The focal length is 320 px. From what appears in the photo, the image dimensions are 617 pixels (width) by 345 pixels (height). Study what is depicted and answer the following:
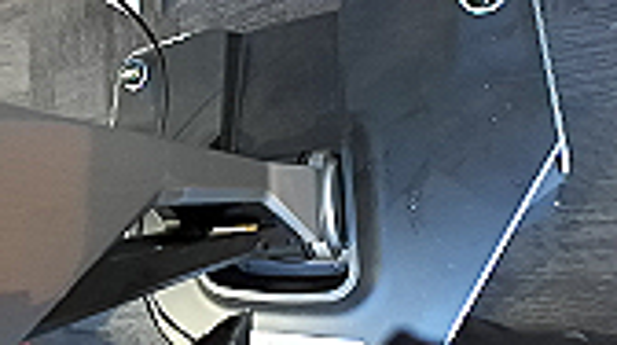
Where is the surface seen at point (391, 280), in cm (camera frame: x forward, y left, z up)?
(36.6, -10.5, -12.1)

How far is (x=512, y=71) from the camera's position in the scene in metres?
0.36

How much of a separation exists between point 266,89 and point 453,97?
0.27 metres

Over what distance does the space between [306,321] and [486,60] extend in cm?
37.6

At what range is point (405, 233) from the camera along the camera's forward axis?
37.0 cm

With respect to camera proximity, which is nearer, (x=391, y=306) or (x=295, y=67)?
(x=391, y=306)

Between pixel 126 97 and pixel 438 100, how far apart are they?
506mm

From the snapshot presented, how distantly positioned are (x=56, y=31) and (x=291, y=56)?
99.2 cm

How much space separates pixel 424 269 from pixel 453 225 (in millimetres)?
59

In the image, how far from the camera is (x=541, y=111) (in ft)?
1.14

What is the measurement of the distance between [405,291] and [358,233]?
83 millimetres

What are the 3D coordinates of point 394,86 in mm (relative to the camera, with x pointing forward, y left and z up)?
(407, -121, 113)

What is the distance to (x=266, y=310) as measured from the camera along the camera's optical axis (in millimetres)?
406

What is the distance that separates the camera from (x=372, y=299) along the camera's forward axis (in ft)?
1.21

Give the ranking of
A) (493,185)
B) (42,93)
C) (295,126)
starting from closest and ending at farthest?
(493,185), (295,126), (42,93)

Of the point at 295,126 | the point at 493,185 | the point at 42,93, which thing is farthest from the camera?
the point at 42,93

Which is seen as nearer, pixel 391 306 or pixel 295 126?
pixel 391 306

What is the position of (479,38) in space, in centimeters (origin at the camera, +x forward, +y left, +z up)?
(38.1, -21.5, 16.4)

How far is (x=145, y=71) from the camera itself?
0.55 meters

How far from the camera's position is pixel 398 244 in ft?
1.22

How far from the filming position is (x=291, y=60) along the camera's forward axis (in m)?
0.51

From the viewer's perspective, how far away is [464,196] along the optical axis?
0.36m
